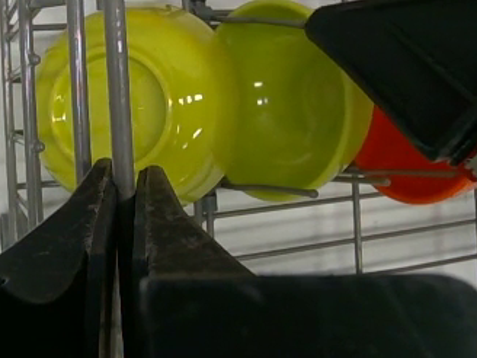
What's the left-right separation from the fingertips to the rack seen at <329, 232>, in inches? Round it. Right by 5 in.
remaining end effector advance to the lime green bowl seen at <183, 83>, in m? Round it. Around 0.09 m.
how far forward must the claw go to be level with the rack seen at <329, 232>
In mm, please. Around 104 mm.
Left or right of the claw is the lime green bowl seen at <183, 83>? Right.
